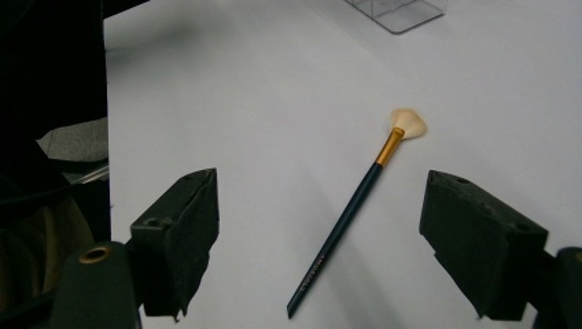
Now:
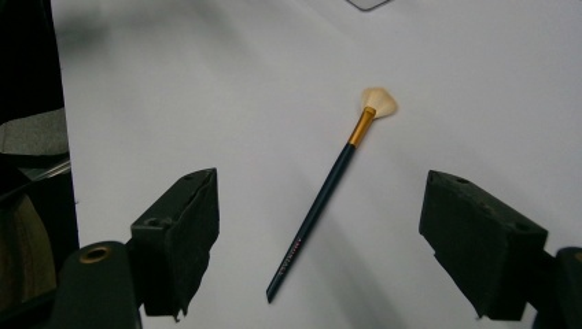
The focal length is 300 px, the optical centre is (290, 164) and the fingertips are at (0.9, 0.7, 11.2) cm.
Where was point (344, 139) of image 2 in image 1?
[372, 159]
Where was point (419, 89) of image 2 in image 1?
[449, 112]
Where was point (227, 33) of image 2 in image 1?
[262, 52]
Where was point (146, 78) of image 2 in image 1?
[183, 92]
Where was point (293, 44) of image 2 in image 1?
[324, 65]
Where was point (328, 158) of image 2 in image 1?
[354, 177]
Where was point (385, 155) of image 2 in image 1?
[412, 176]
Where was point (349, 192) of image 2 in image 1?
[374, 211]
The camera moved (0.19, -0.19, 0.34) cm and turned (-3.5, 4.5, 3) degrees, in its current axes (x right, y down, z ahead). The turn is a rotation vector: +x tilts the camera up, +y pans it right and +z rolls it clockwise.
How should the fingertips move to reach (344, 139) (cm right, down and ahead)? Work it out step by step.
Match in image 1: (372, 159)
Lens distortion: small
Corrected for the turn = (372, 159) rotated by (3.5, -4.5, -3) degrees = (347, 137)
Disparity in x = 347 − 344 = 3 px, too small to triangulate
Depth ≈ 20.8 cm
Right of the camera = (x − centre x) × depth / focal length = (344 − 290) × 20.8 / 300 = 3.7 cm
Down from the camera = (y − centre y) × depth / focal length = (139 − 164) × 20.8 / 300 = -1.7 cm
Offset = (right, down, depth) − fingertips = (3.7, -1.7, 20.8) − (0.9, 0.7, 11.2) = (2.8, -2.4, 9.6) cm
Between the fingers? no
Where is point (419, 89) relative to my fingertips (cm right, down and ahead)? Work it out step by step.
Match in image 1: (449, 112)
Lens distortion: small
Corrected for the turn = (449, 112) rotated by (3.5, -4.5, -3) degrees = (419, 88)
Disparity in y = 88 − 89 = -1 px, too small to triangulate
Depth ≈ 21.9 cm
Right of the camera = (x − centre x) × depth / focal length = (419 − 290) × 21.9 / 300 = 9.4 cm
Down from the camera = (y − centre y) × depth / focal length = (89 − 164) × 21.9 / 300 = -5.5 cm
Offset = (right, down, depth) − fingertips = (9.4, -5.5, 21.9) − (0.9, 0.7, 11.2) = (8.5, -6.2, 10.7) cm
Between the fingers? no
